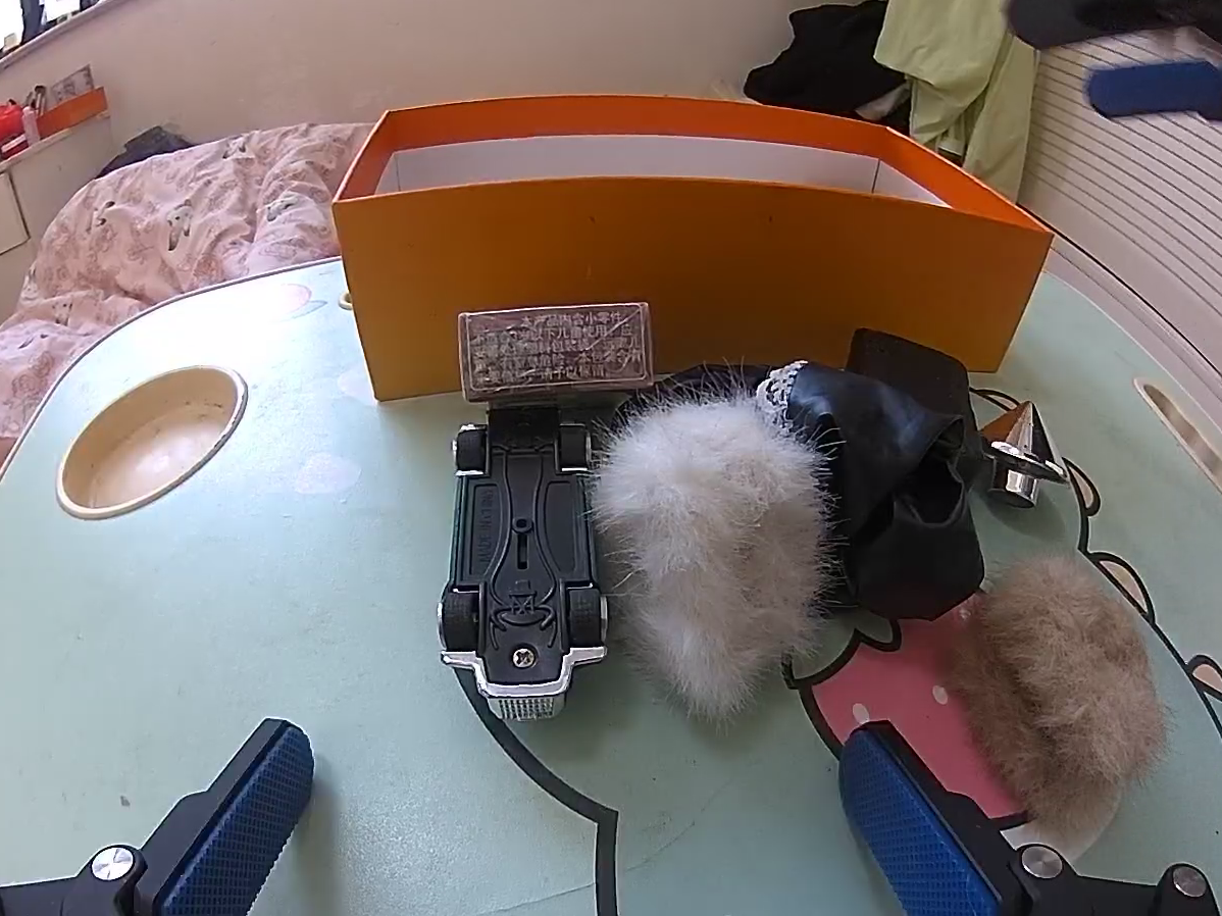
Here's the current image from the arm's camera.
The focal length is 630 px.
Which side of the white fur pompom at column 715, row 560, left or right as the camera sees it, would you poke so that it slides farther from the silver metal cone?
Right

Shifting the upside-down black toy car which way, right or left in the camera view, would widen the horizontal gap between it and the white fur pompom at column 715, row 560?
Left

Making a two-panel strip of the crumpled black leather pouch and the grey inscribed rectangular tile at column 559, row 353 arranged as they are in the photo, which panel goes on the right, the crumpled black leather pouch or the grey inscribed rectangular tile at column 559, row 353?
The crumpled black leather pouch

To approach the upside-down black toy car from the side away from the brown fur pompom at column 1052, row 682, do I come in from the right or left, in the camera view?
Left

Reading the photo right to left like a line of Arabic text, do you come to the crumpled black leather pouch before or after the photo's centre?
Before

